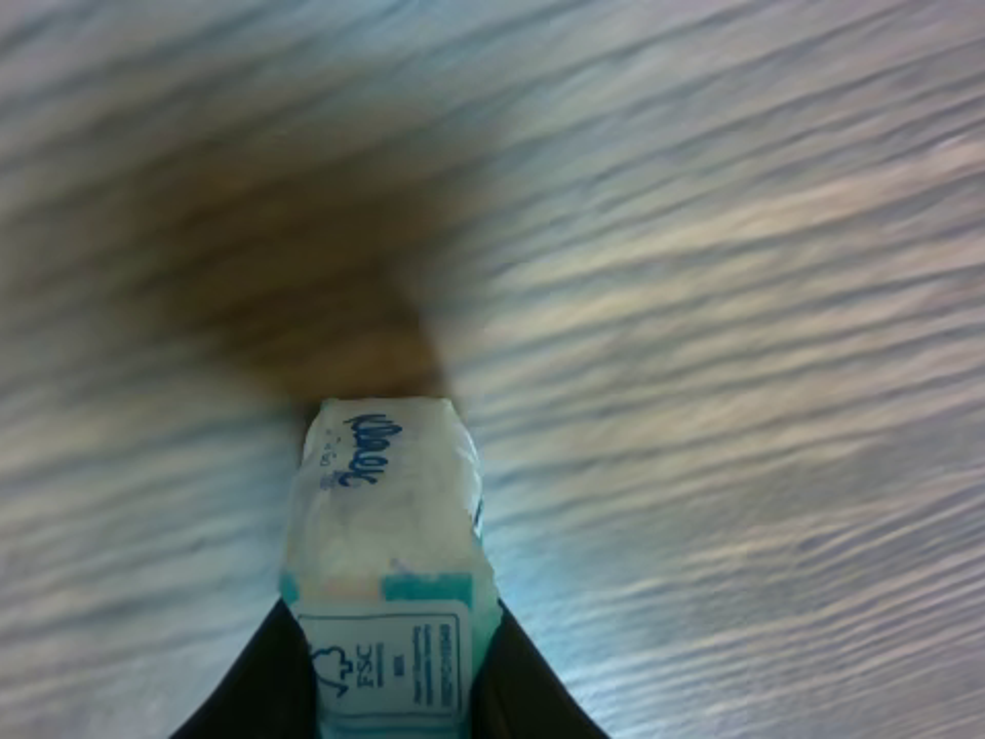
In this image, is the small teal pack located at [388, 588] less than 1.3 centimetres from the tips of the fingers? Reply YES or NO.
NO

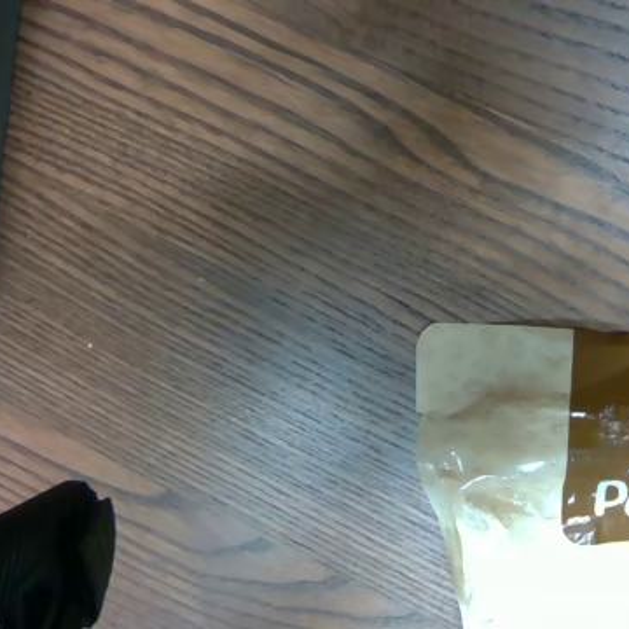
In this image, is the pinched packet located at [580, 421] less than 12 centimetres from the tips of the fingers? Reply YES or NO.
YES

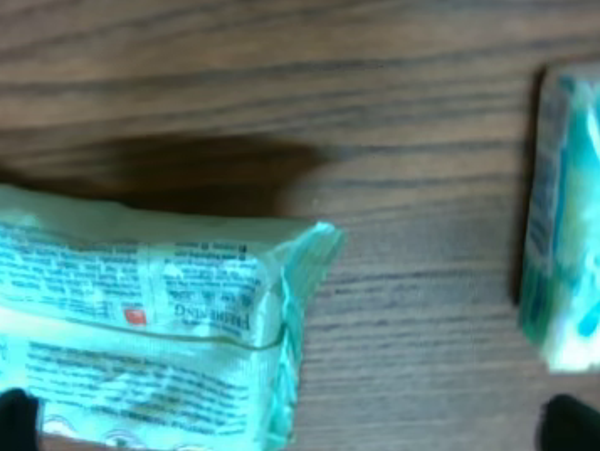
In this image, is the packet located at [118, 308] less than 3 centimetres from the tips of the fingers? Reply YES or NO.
NO

